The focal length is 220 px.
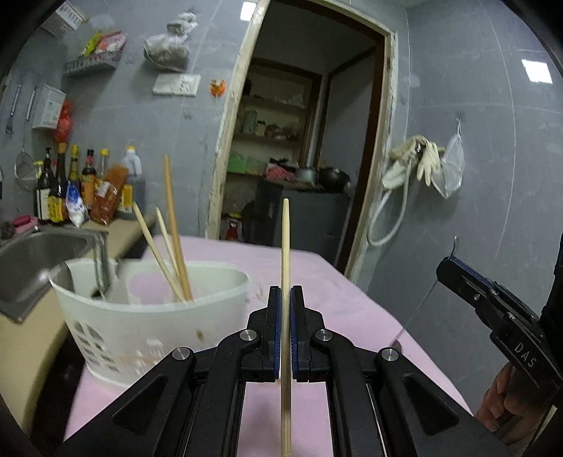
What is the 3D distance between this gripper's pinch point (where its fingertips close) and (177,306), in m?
0.074

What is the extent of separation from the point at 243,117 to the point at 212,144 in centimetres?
138.7

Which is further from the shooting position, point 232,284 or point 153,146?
point 153,146

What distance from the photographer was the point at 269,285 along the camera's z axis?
0.418m

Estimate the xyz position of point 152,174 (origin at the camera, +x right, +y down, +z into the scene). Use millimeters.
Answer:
(-476, -229, 664)

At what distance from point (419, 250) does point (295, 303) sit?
92.8cm

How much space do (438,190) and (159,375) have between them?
2.974 feet

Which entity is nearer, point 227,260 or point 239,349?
point 239,349

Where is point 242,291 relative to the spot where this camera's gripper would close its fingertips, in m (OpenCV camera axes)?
(-0.032, 0.008, 0.034)

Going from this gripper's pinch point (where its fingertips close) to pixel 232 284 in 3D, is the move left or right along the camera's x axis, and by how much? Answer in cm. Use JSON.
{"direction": "left", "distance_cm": 4.7}

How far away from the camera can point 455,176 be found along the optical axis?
1.927ft

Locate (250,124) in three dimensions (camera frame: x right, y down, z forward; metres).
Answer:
(-0.309, -1.081, 1.854)

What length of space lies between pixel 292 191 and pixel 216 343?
1.121 meters

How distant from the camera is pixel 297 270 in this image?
50.7 cm

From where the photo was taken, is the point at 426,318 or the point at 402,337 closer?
the point at 402,337

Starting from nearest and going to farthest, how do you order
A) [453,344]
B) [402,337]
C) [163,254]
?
1. [402,337]
2. [163,254]
3. [453,344]

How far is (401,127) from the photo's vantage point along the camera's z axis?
34.21 inches

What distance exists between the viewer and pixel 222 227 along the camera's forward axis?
6.329ft

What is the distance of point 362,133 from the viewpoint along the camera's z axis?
4.152 feet

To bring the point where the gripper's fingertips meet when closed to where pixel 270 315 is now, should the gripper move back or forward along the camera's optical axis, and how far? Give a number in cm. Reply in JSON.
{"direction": "back", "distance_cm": 3.8}

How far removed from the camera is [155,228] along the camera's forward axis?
72.1 centimetres

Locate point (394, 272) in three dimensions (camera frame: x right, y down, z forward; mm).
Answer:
(546, 172, 946)

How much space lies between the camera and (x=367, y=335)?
30.6 centimetres

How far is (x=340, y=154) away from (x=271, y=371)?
5.542ft

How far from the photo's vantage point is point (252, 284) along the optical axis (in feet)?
1.348

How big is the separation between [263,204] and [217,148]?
30.75 inches

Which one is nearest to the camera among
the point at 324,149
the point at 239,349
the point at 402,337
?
the point at 239,349
